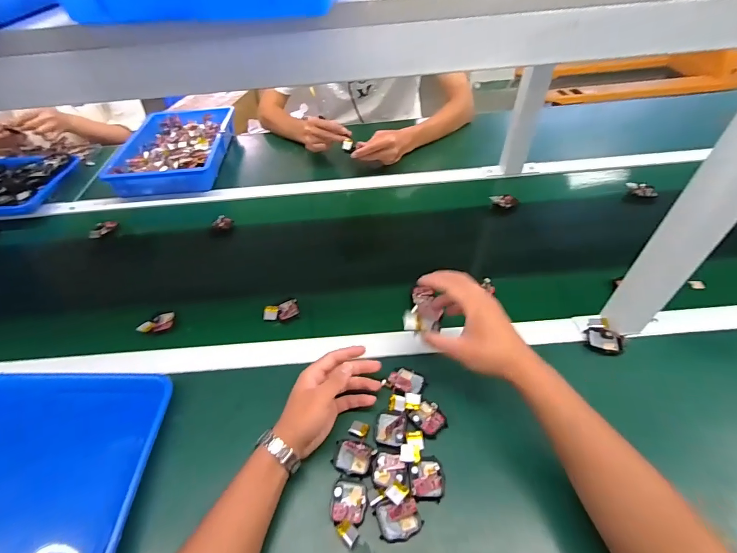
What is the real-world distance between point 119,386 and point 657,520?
0.739 m

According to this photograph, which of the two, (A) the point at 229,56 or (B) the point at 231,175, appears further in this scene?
(B) the point at 231,175

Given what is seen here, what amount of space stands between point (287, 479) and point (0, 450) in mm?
439

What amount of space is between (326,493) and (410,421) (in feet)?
0.428

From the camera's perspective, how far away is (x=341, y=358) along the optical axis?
1.565 ft

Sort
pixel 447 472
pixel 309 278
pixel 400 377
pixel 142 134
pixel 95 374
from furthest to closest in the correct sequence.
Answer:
pixel 142 134
pixel 309 278
pixel 95 374
pixel 400 377
pixel 447 472

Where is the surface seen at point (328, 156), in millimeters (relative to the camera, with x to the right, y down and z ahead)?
(-107, -305, 963)

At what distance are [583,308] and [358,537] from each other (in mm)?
524

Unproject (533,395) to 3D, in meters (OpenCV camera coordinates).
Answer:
(0.168, 0.122, 0.404)

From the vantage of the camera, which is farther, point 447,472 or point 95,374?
point 95,374

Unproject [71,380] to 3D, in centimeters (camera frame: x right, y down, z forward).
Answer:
(-49.5, 17.3, 59.4)

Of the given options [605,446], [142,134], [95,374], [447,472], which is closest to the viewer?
[605,446]

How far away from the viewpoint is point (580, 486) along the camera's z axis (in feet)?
1.258

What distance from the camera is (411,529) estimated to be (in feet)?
1.307

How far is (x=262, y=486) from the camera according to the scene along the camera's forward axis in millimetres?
387

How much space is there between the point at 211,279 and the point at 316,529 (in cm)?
54.1

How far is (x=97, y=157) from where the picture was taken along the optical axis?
96.2 centimetres

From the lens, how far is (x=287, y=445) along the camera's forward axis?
16.02 inches

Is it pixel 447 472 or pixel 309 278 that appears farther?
pixel 309 278

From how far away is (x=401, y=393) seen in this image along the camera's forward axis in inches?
19.58

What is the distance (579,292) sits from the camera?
70.1cm

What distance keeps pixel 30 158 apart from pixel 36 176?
0.492 feet

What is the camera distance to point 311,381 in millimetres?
447
